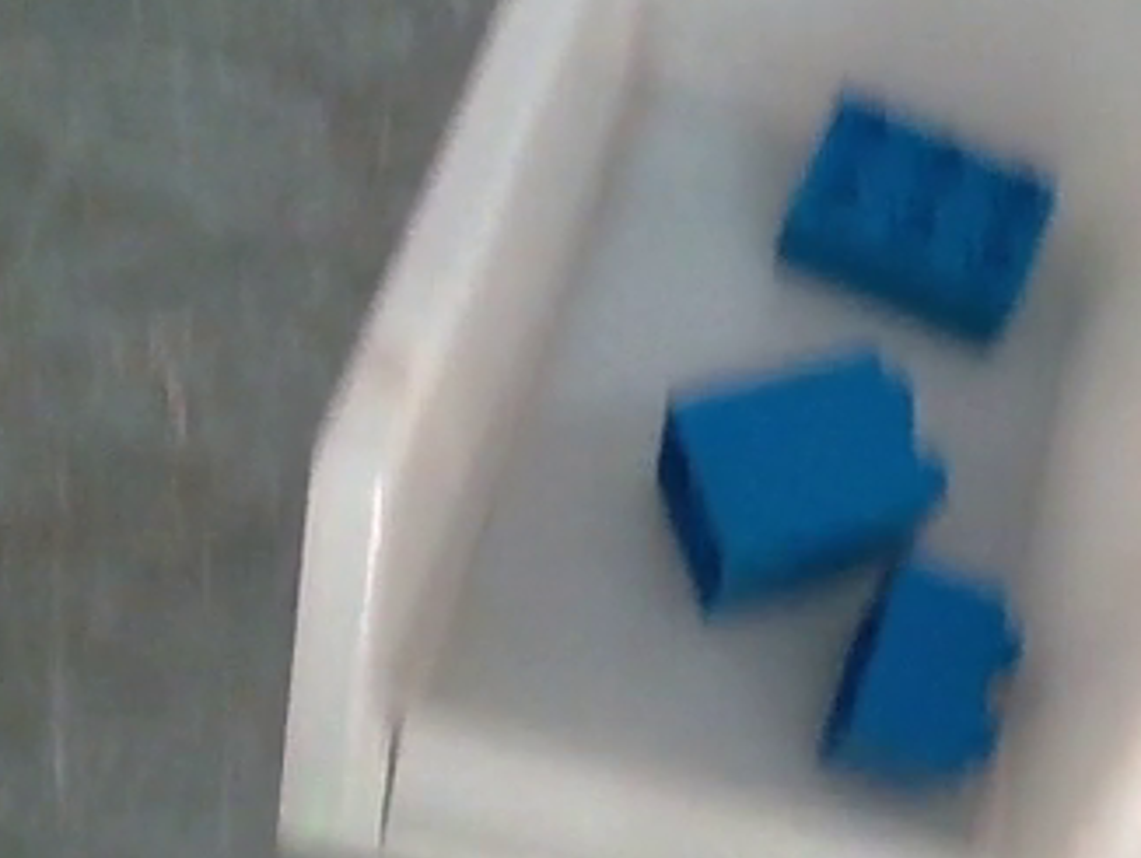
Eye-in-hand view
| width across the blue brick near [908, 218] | 46 millimeters |
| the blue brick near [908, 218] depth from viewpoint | 263 millimeters |
